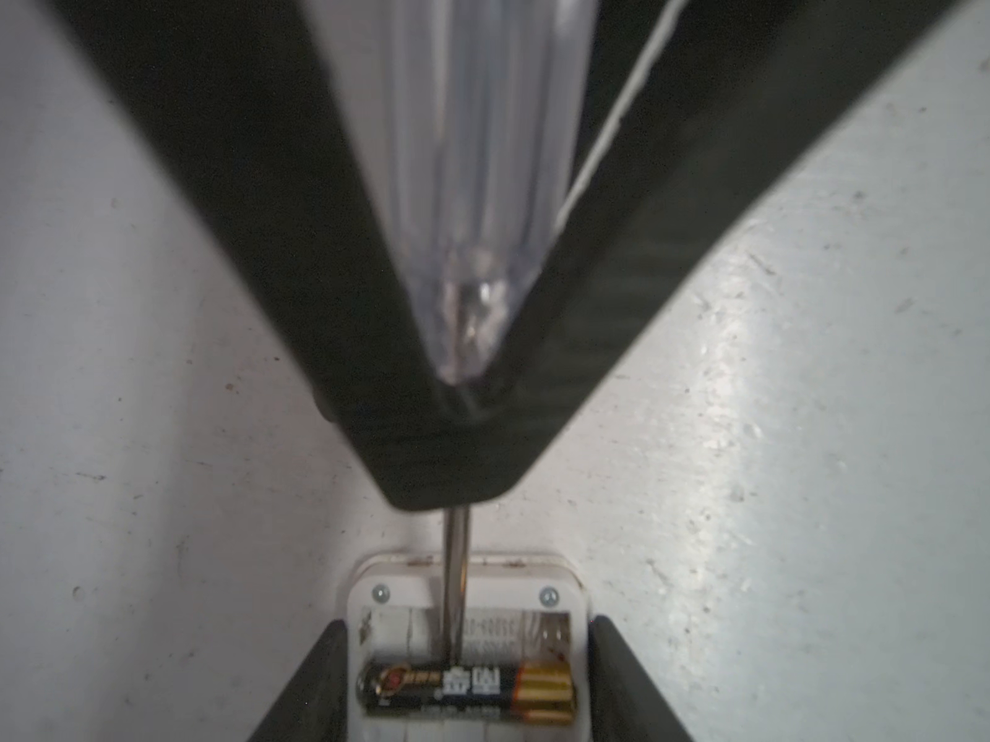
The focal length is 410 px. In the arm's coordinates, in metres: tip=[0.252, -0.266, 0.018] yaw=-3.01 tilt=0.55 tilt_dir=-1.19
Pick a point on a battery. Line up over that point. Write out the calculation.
Battery: at (528, 691)
Spot straight below the gripper: (452, 641)
Gap right in the picture ≈ 0.017 m
Gap up in the picture ≈ -0.008 m
Picture right, in the arm's axes = (cos(yaw), sin(yaw)) = (cos(-3.01), sin(-3.01)) = (-0.991, -0.131)
Picture up, in the arm's axes = (-sin(yaw), cos(yaw)) = (0.131, -0.991)
Move = gap right × picture right + gap up × picture up = 0.017 × (-0.991, -0.131) + (-0.008) × (0.131, -0.991) = (-0.018, 0.006) m
New position = tip + move = (0.252, -0.266) + (-0.018, 0.006) = (0.234, -0.260) m
Distance to move = √((-0.018)² + 0.006²) = 0.019 m
Lined up to begin with (within 0.02 m)? 0.019 < 0.02, so yes
